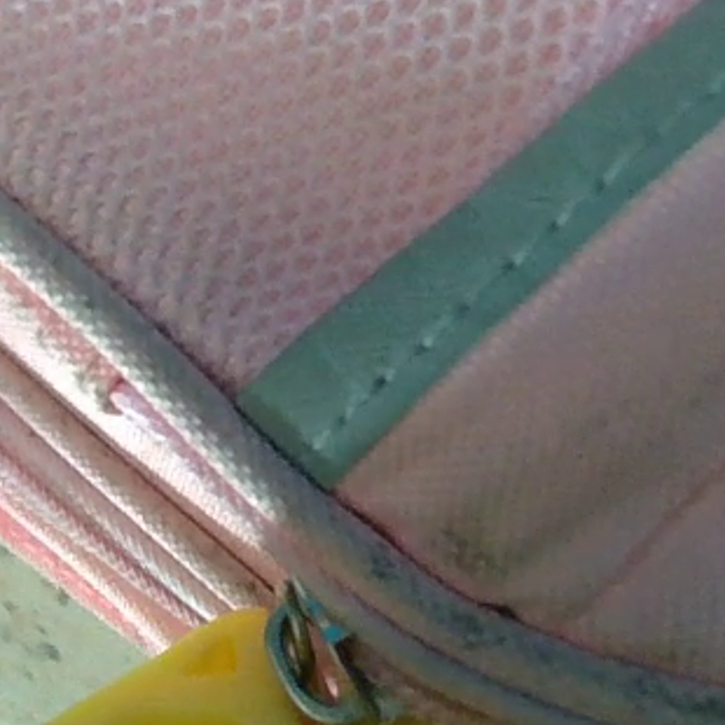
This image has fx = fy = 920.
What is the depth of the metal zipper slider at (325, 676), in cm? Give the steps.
True size ≈ 1.1 cm
Edges: (281, 600), (353, 723)
Size in pixels = √((353 - 281)² + (723 - 600)²) = 143 px
Distance from the camera = focal length · true size / size in pixels = 920 · 1.1 / 143 = 7.1 cm
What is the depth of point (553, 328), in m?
0.062
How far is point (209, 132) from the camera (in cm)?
6.5
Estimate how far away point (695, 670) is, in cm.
6.4
